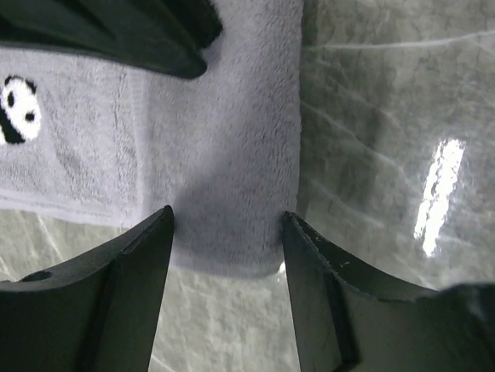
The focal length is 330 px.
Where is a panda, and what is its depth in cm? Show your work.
Position in the image: (6, 118)
Edges: (5, 79), (5, 144)
Size in pixels = 144 - 79 = 65 px
Real size: about 4.4 cm
Distance from the camera = focal length * real size / size in pixels = 330 * 4.4 / 65 = 22.3 cm
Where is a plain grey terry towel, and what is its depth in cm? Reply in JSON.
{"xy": [214, 143], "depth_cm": 14.8}
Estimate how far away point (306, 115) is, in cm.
15.7
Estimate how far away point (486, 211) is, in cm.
14.0
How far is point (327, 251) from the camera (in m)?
0.097
